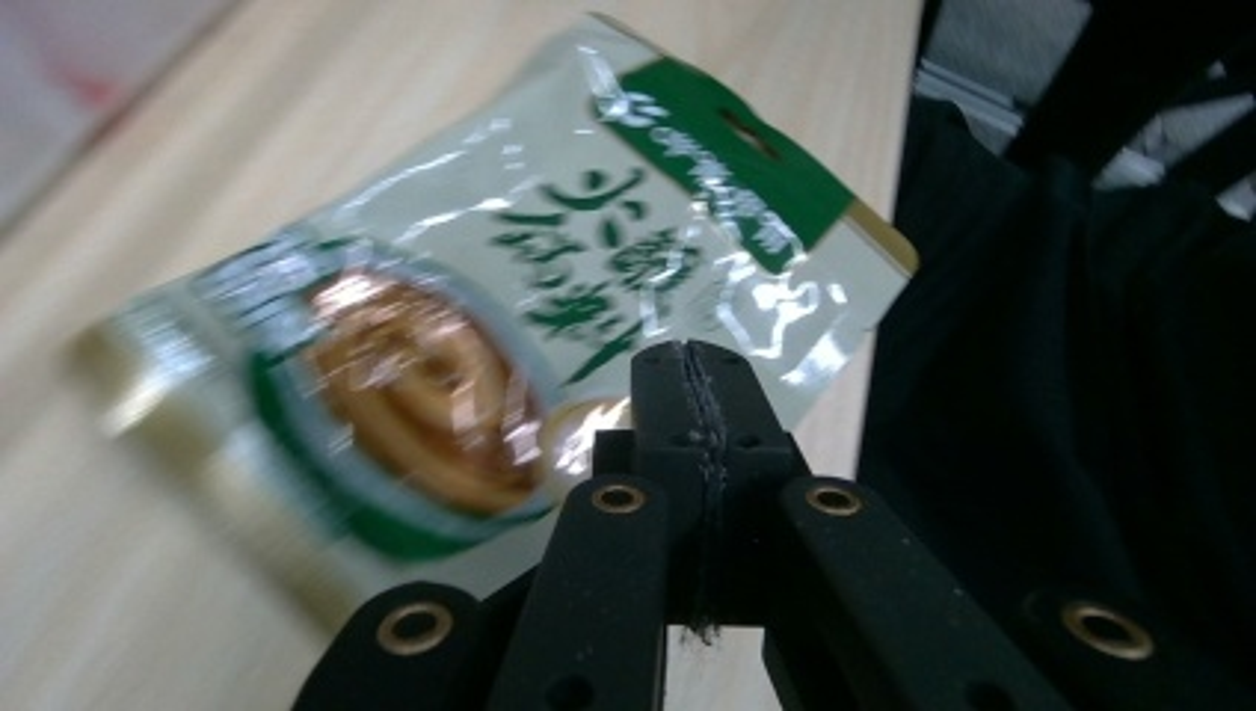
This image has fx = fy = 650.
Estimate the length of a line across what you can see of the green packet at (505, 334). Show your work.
Actual span ≈ 17.8 cm
Opposite edges: (212, 516), (801, 151)
Span in the image = √((801 - 212)² + (516 - 151)²) = 693 px
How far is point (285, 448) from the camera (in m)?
0.123
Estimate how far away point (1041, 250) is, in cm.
27.8
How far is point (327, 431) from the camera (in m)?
0.123
